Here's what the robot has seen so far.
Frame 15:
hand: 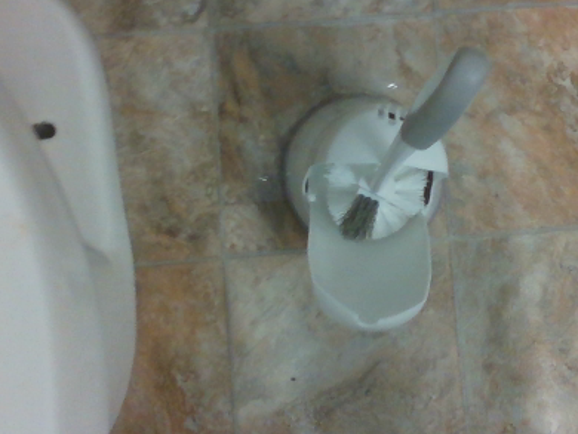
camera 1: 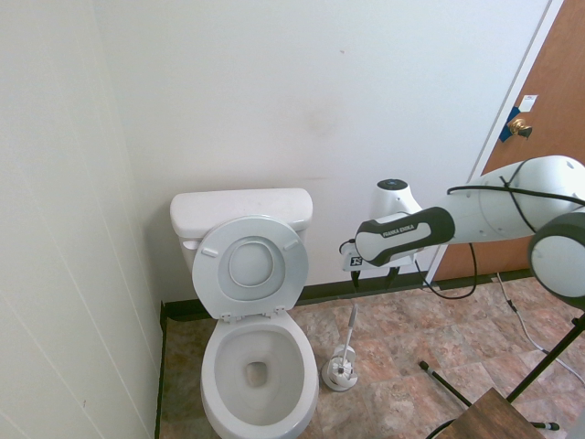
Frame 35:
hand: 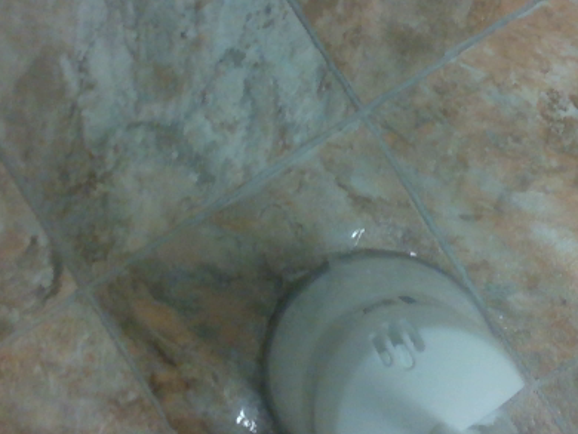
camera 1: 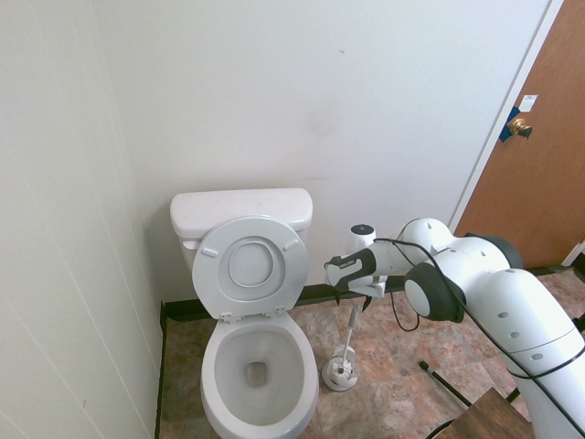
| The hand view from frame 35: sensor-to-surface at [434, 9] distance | 544 millimetres. |
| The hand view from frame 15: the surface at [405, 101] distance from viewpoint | 779 millimetres. |
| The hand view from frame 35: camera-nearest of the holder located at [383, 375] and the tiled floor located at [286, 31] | The holder. |
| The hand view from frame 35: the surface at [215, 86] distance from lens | 536 millimetres. |
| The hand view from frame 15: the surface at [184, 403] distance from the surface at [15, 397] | 384 millimetres. |
